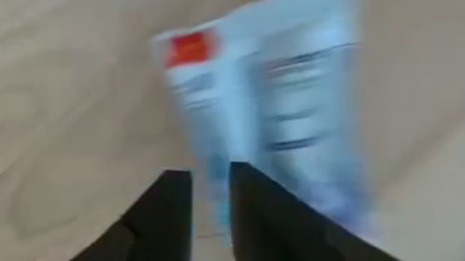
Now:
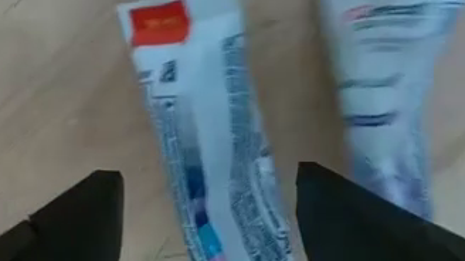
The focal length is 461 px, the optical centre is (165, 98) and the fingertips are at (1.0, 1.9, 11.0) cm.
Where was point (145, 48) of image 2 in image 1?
[181, 66]
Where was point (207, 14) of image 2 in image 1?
[230, 38]
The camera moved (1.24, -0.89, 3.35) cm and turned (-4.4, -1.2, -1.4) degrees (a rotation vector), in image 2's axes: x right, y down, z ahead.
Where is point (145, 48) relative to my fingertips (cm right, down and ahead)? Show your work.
Match in image 1: (181, 66)
Lens distortion: small
Corrected for the turn = (181, 66) rotated by (4.4, 1.2, 1.4) degrees = (192, 31)
Disparity in x = 192 − 145 = 47 px
Pixels from centre = 192 − 165 = 27 px
Depth = (focal length × move right − pixels from centre × move ahead) / disparity = (461 × 1.24 − 27 × 3.35) / 47 = (571.64 − 90.45) / 47 = 481.19 / 47 = 10.2 cm
Right of the camera = (x − centre x) × depth / focal length = (145 − 165) × 10.2 / 461 = -0.4 cm
Down from the camera = (y − centre y) × depth / focal length = (48 − 98) × 10.2 / 461 = -1.1 cm
Offset = (right, down, depth) − fingertips = (-0.4, -1.1, 10.2) − (1.0, 1.9, 11.0) = (-1.4, -3.0, -0.8) cm
Between the fingers? no
